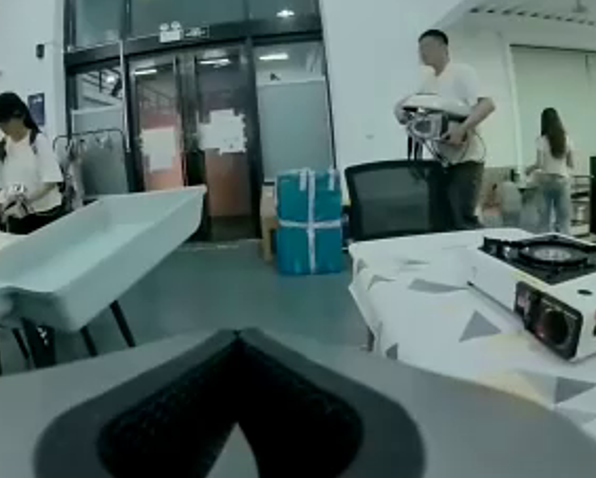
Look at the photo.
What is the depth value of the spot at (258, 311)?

2.24 meters from the camera.

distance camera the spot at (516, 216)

Close to 3.38 meters.

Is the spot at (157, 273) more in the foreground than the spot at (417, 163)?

Nope

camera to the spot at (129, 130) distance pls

The depth is 3.41 meters.

